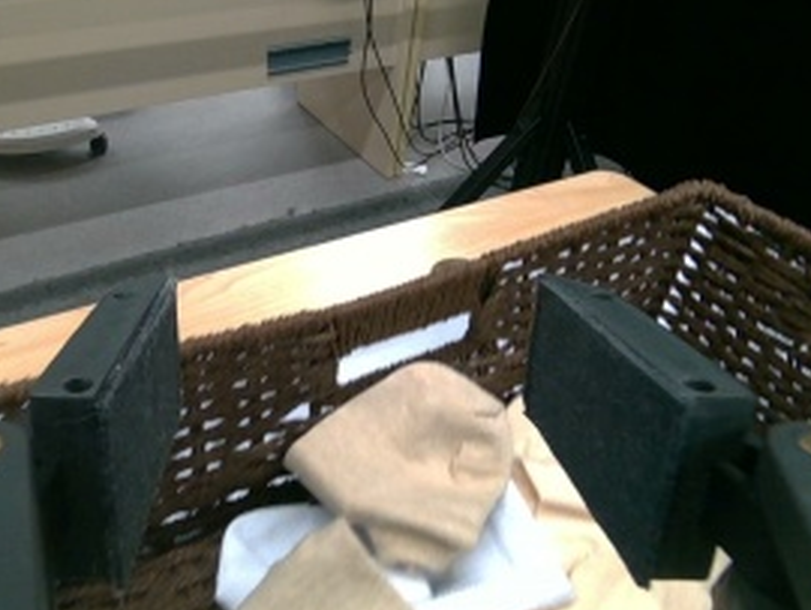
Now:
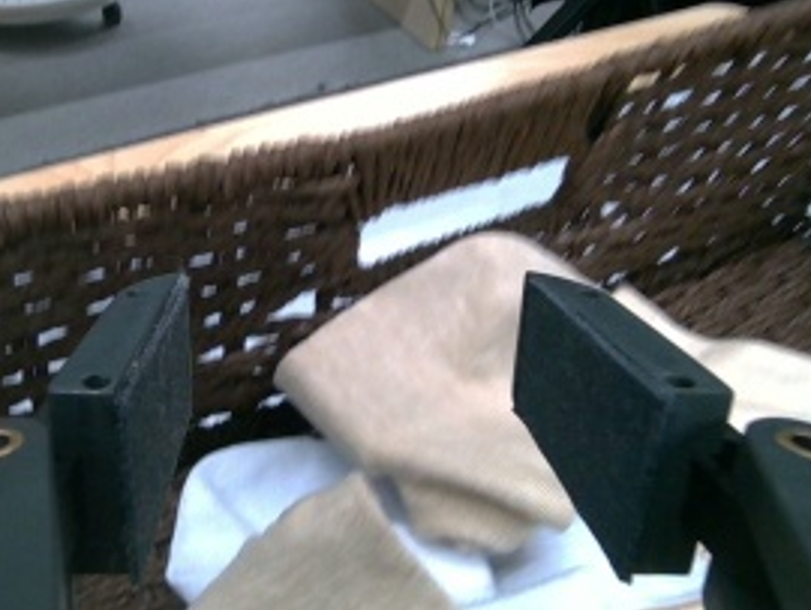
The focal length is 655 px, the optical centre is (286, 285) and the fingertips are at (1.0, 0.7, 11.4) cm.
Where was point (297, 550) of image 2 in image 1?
[306, 565]
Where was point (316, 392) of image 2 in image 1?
[312, 468]
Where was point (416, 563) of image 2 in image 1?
[379, 572]
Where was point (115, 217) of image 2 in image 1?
[196, 360]
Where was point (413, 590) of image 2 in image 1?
[378, 590]
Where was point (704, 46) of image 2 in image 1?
[547, 244]
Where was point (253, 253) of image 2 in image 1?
[272, 379]
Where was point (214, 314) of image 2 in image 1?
[245, 418]
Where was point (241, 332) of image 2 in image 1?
[262, 430]
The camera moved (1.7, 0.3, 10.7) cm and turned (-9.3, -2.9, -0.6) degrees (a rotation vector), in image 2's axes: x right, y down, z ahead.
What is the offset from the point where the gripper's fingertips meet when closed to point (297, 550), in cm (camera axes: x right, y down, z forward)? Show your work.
Same point in image 1: (306, 565)
Lens distortion: small
With the camera's turn undone = (306, 565) rotated by (9.3, 2.9, 0.6) degrees = (335, 447)
Disparity in y = 447 - 550 = -103 px
Pixels from centre = 447 - 285 = 162 px
Depth = (focal length * move down - pixels from centre * move ahead) / disparity = (655 * 0.3 - 162 * 10.7) / (-103) = (196.5 - 1733.4) / (-103) = -1536.9 / (-103) = 14.9 cm
Right of the camera = (x - centre x) * depth / focal length = (297 - 286) * 14.9 / 655 = 0.3 cm
Down from the camera = (y - centre y) * depth / focal length = (550 - 285) * 14.9 / 655 = 6.0 cm
From the fingertips = (right, down, depth) - fingertips = (0.3, 6.0, 14.9) - (1.0, 0.7, 11.4) = (-0.7, 5.3, 3.5) cm
Would the fingertips close on that exact spot? no
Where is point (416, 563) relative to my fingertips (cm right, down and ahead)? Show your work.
Same point in image 1: (379, 572)
Lens distortion: small
With the camera's turn undone = (379, 572) rotated by (9.3, 2.9, 0.6) degrees = (405, 456)
Disparity in y = 456 - 563 = -107 px
Pixels from centre = 456 - 285 = 171 px
Depth = (focal length * move down - pixels from centre * move ahead) / disparity = (655 * 0.3 - 171 * 10.7) / (-107) = (196.5 - 1829.7) / (-107) = -1633.2 / (-107) = 15.3 cm
Right of the camera = (x - centre x) * depth / focal length = (416 - 286) * 15.3 / 655 = 3.0 cm
Down from the camera = (y - centre y) * depth / focal length = (563 - 285) * 15.3 / 655 = 6.5 cm
From the fingertips = (right, down, depth) - fingertips = (3.0, 6.5, 15.3) - (1.0, 0.7, 11.4) = (2.0, 5.8, 3.9) cm
Would the fingertips close on that exact spot? no
